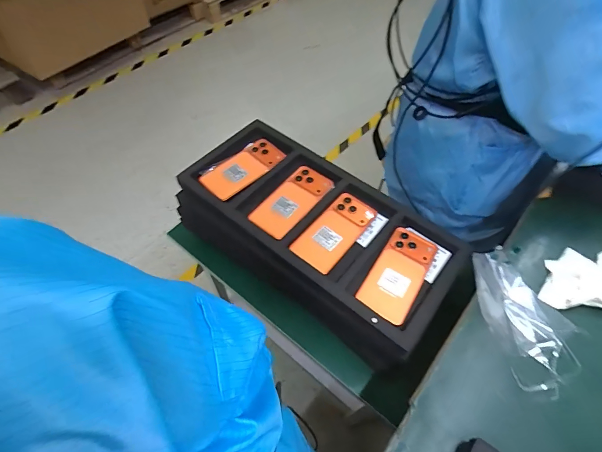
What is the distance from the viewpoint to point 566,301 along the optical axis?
0.419m

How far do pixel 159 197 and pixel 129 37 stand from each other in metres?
0.867

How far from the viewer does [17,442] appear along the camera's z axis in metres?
0.130

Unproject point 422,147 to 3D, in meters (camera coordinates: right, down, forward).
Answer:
(0.261, -0.168, 0.744)

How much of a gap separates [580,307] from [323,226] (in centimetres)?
36.1

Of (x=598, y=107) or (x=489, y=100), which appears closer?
(x=598, y=107)

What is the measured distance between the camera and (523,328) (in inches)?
15.99

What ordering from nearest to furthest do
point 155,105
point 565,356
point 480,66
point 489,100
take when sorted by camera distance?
point 565,356, point 480,66, point 489,100, point 155,105

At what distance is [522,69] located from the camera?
486 millimetres

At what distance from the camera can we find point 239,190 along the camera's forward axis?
630mm

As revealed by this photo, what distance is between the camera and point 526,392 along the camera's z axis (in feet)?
1.192

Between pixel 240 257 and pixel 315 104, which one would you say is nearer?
pixel 240 257

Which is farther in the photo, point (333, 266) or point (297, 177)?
point (297, 177)

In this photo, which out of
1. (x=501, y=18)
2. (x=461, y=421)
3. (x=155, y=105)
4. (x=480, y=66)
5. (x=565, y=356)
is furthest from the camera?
(x=155, y=105)

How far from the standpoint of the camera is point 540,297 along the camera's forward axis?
0.430 meters

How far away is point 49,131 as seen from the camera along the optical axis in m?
1.529

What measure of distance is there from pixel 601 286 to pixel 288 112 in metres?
1.656

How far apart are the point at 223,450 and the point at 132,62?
1919 millimetres

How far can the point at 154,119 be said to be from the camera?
1743 mm

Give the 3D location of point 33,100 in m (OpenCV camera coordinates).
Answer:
(-1.142, -0.538, 1.482)

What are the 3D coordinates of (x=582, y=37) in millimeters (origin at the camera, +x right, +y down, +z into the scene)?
(342, -229, 421)

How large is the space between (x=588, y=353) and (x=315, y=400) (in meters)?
0.801

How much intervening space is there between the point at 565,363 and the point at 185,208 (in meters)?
0.607
